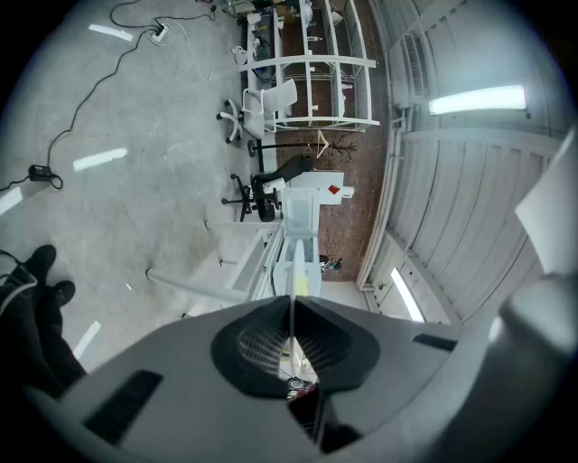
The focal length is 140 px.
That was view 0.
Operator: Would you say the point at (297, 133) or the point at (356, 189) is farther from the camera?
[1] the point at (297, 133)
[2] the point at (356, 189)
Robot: [2] the point at (356, 189)
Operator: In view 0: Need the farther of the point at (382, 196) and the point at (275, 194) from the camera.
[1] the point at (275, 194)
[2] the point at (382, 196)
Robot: [2] the point at (382, 196)
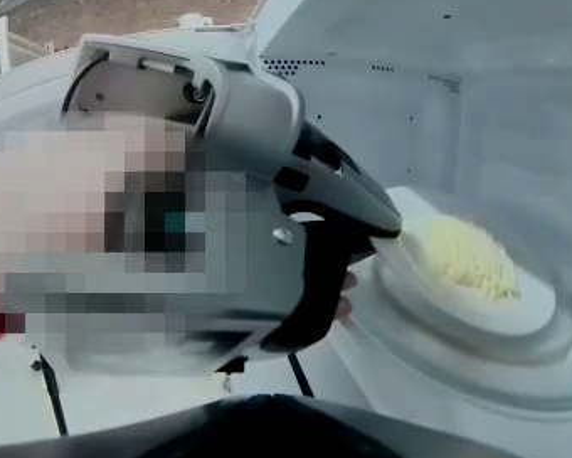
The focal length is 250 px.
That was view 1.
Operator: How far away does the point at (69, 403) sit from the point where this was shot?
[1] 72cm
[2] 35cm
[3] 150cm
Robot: [1] 72cm
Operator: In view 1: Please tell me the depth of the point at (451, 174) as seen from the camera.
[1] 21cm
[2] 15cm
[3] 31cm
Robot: [3] 31cm
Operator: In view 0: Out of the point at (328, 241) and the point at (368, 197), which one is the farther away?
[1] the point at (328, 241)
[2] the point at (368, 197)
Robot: [1] the point at (328, 241)
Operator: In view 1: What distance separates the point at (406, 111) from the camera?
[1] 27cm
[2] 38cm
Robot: [1] 27cm
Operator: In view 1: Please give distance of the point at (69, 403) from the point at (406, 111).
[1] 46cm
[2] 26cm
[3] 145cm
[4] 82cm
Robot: [3] 145cm
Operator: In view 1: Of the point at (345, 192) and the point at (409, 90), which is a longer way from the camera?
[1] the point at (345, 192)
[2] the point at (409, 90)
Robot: [2] the point at (409, 90)
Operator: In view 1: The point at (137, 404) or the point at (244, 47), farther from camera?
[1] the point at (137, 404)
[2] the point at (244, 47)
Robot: [1] the point at (137, 404)
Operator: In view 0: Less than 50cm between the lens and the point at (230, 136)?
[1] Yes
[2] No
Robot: [2] No
